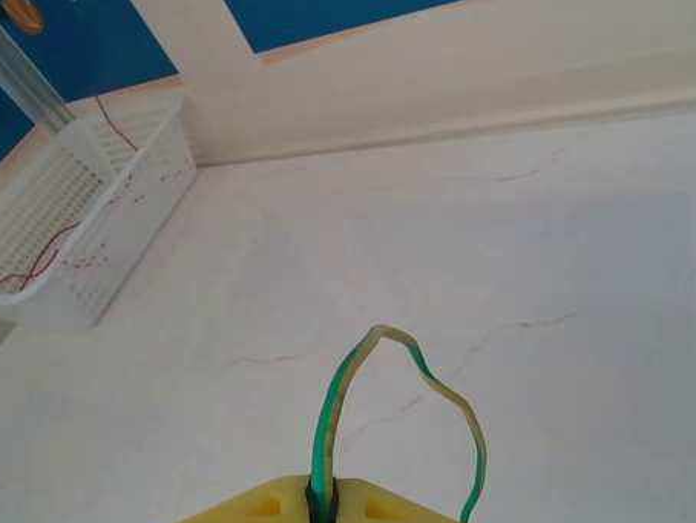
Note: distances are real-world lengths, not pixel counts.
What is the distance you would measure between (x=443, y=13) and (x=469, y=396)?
0.359 meters

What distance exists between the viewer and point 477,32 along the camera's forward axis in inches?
22.91

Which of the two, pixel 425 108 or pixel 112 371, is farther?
pixel 425 108

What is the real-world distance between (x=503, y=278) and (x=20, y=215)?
2.202ft

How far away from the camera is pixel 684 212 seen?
1.515 feet

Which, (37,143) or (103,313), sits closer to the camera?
(103,313)

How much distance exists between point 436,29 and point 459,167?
5.24 inches

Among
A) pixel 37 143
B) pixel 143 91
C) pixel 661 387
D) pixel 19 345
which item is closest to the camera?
pixel 661 387

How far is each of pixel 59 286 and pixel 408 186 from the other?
379mm

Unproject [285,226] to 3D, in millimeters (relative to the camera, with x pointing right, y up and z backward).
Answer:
(-69, 38, -664)

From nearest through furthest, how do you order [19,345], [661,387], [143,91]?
1. [661,387]
2. [19,345]
3. [143,91]

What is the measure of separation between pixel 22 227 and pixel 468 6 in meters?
0.644

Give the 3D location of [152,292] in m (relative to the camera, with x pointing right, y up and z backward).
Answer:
(-0.227, -0.036, -0.686)

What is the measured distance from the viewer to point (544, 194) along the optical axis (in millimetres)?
534

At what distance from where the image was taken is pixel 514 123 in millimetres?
632

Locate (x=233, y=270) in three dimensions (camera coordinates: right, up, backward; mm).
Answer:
(-124, -10, -650)

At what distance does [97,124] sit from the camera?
87.7cm

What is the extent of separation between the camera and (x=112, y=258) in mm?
692

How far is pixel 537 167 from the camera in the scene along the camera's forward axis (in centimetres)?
56.2

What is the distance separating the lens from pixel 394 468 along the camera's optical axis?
41.4 centimetres

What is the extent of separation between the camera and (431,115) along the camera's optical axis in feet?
2.208

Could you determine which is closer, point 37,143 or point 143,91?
point 143,91

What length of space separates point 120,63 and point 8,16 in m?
0.168
